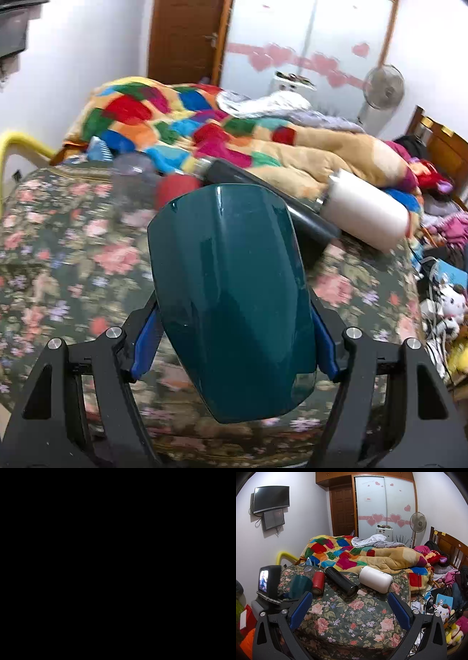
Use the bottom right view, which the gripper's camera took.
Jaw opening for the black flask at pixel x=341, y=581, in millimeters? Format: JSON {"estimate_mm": 51}
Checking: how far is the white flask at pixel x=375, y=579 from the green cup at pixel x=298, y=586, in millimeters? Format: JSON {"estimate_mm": 275}
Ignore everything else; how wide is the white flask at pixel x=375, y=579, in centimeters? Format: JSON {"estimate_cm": 8}
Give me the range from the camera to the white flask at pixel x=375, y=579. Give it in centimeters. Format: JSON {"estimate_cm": 34}
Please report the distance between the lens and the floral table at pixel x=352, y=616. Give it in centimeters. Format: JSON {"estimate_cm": 29}
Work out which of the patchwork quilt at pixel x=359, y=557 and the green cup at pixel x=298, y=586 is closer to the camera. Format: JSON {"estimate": "green cup"}
